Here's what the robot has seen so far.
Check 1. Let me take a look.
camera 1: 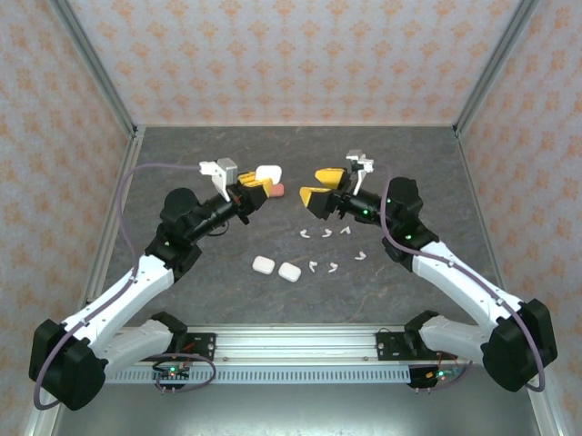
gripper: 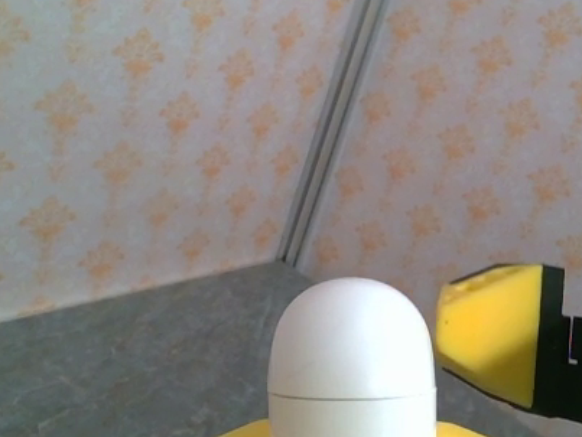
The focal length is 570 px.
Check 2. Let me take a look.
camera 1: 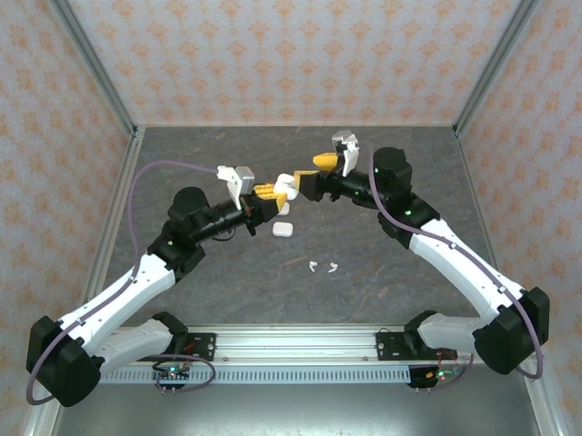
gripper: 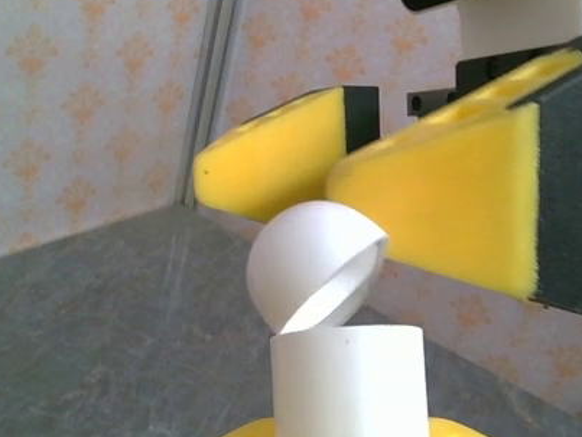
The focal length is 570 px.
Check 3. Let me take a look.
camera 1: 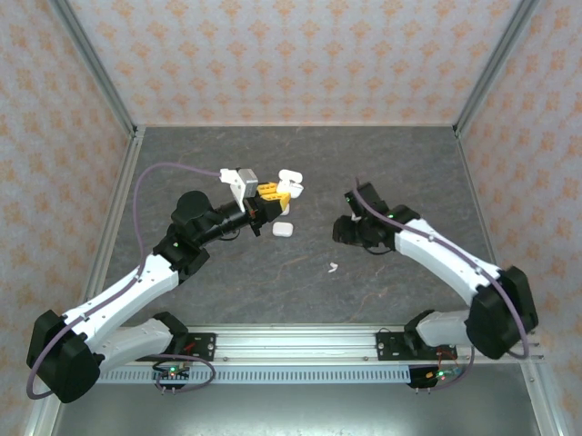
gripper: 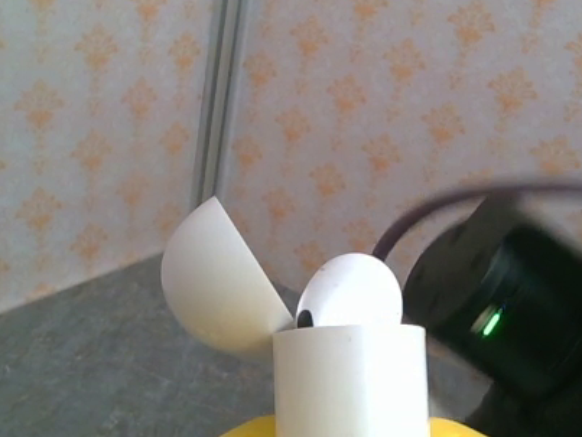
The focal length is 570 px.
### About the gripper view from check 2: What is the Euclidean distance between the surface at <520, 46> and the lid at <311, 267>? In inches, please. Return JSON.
{"value_in": 5.0}

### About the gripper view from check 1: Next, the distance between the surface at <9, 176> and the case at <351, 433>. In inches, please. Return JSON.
{"value_in": 23.4}

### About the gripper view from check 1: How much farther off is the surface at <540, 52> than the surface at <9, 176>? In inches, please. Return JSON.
{"value_in": 4.5}

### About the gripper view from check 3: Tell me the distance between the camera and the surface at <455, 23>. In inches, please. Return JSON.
{"value_in": 26.7}

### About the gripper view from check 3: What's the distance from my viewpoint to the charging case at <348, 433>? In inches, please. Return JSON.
{"value_in": 2.6}

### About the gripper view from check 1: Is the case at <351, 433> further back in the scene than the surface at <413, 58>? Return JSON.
{"value": false}

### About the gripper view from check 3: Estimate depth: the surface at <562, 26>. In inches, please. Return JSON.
{"value_in": 24.2}

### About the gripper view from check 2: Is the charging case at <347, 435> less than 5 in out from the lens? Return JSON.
{"value": true}

